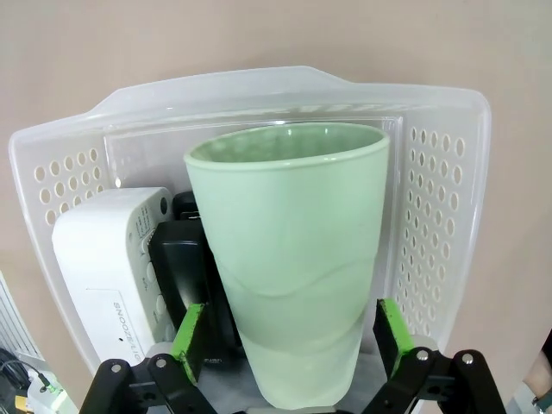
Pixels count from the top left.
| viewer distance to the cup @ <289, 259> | 107 mm |
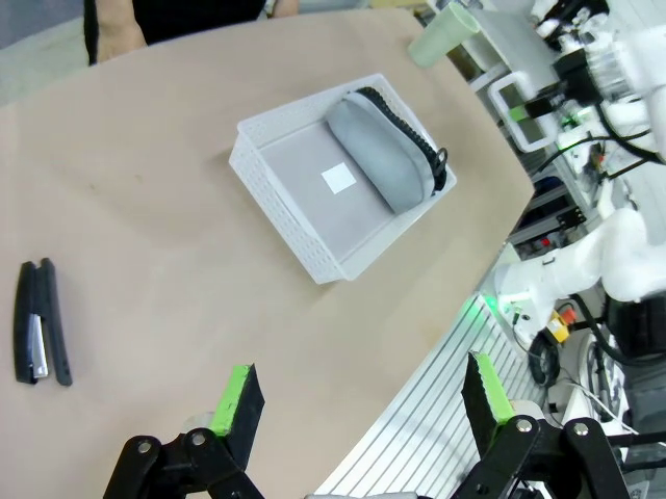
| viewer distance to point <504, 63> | 1452 mm |
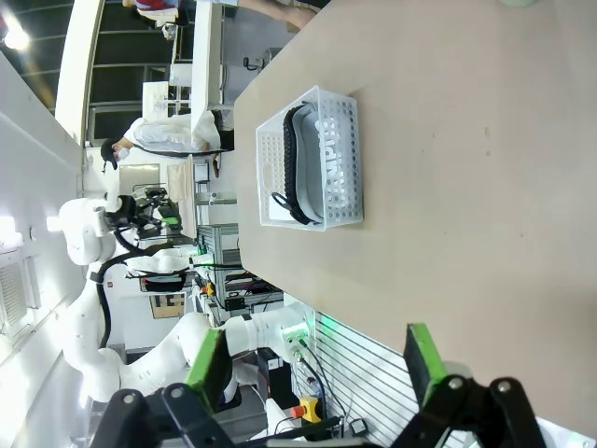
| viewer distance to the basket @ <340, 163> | 484 mm |
